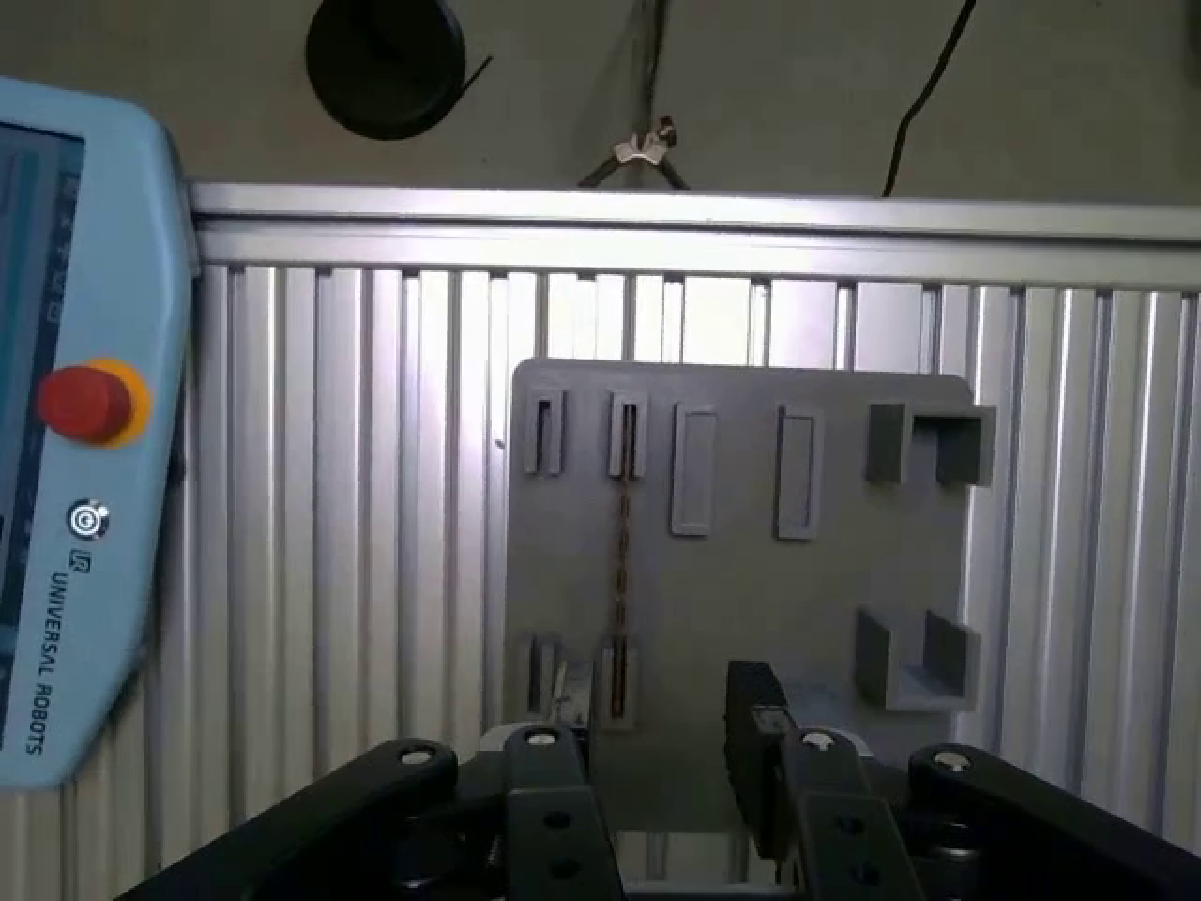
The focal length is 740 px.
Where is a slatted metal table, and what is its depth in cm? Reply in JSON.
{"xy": [338, 472], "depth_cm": 33.9}
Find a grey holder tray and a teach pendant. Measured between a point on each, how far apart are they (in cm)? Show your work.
Grey holder tray: at (749, 599), depth ~ 33.6 cm
Teach pendant: at (77, 472), depth ~ 30.4 cm
Difference across the image ~ 29.0 cm
Depth difference = 33.6 - 30.4 = 3.2 cm
Distance = sqrt(difference across the image**2 + depth difference**2) = sqrt(29.0**2 + 3.2**2) = 29.2 cm
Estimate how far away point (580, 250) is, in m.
0.33
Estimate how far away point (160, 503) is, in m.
0.31
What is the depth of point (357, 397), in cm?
33.7
